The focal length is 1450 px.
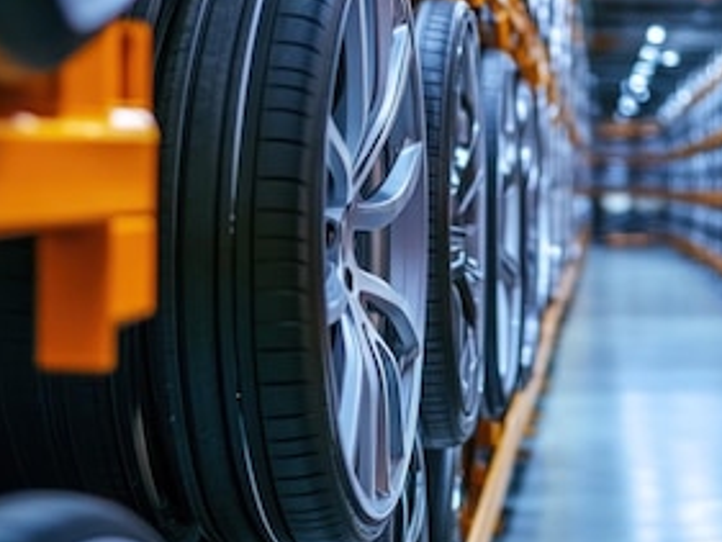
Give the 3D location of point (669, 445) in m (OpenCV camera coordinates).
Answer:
(1.48, 0.84, 6.93)

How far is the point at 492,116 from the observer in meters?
4.27

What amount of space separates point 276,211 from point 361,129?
1.86 ft

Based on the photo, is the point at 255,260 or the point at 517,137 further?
the point at 517,137

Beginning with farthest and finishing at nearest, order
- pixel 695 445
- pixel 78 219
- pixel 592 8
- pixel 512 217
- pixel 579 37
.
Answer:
pixel 592 8 → pixel 579 37 → pixel 695 445 → pixel 512 217 → pixel 78 219

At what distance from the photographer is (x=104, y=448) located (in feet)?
6.10

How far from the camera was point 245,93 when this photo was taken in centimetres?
183

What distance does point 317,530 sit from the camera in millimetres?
2011

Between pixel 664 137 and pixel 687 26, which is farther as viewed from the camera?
pixel 664 137

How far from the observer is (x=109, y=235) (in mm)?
1138

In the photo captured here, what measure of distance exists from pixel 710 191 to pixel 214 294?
1863cm

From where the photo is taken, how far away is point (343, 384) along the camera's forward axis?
2209 mm

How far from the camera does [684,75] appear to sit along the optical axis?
110 ft

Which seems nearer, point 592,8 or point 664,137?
point 592,8

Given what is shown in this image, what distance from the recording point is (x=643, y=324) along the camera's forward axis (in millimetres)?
12960

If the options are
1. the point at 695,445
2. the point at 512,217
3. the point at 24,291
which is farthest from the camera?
the point at 695,445

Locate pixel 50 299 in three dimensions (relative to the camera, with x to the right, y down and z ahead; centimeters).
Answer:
(-24, 2, 114)

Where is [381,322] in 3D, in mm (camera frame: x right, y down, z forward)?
(40, 98, 2785)

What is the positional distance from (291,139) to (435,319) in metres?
1.19

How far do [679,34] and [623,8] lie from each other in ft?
9.29

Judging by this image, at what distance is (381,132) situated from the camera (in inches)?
92.9

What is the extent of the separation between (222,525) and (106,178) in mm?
945

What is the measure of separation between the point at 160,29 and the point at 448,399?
4.42 ft
